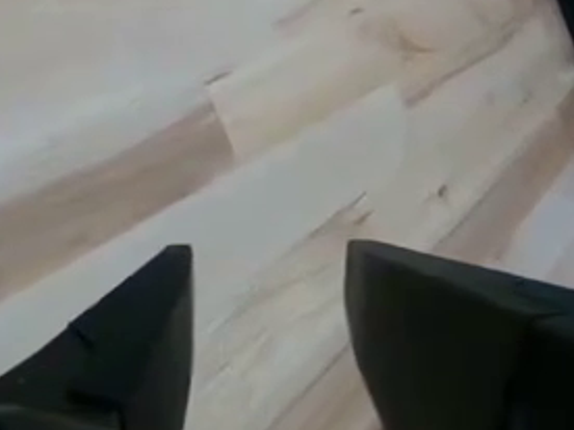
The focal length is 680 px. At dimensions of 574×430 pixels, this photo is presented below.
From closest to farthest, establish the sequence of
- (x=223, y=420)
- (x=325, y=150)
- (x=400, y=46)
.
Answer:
1. (x=223, y=420)
2. (x=325, y=150)
3. (x=400, y=46)

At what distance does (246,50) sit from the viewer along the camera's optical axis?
0.322 metres

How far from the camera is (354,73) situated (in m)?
0.390

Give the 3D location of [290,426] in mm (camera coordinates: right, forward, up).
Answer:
(0, 298, -90)

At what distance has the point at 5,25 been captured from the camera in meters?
0.227

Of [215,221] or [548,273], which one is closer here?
[215,221]

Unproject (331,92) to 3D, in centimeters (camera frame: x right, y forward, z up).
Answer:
(2.3, 37.0, 6.7)

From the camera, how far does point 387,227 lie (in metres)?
0.383

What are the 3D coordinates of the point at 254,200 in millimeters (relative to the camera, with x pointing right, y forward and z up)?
(-16, 308, 7)

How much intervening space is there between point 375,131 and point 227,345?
170mm

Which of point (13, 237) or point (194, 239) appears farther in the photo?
point (194, 239)

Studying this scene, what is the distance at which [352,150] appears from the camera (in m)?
0.372

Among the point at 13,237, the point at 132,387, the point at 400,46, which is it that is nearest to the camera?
the point at 132,387

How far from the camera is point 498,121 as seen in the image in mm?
522

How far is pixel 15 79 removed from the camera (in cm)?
22.6

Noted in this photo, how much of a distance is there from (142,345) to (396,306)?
34 millimetres

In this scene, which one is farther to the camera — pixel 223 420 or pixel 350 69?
pixel 350 69

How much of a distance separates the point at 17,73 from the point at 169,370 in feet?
0.596

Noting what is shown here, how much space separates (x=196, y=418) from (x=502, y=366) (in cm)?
21.0

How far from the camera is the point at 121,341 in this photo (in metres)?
0.071

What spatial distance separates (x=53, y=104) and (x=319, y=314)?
0.159 metres

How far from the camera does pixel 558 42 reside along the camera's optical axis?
26.16 inches

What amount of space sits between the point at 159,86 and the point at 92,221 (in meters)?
0.069
